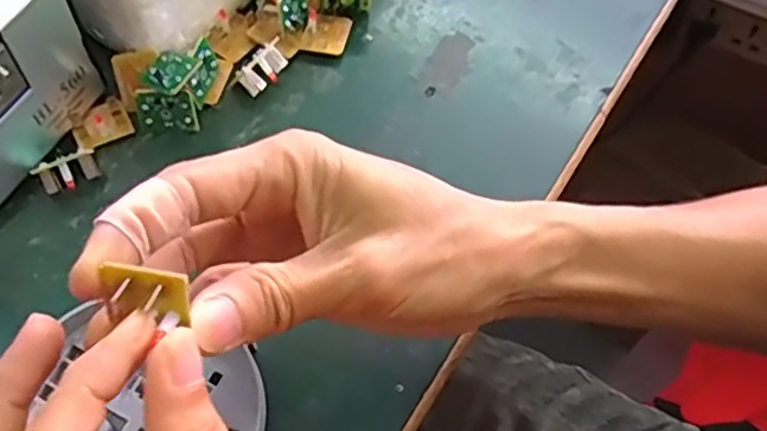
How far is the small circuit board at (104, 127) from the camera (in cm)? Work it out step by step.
Opposite edges: (73, 136), (128, 114)
Actual span: about 3.1 cm
Apparent span = sqrt((128 - 73)^2 + (136 - 114)^2) = 59 px
Focal length: about 710 px
Distance = focal length * actual span / apparent span = 710 * 3.1 / 59 = 37.3 cm
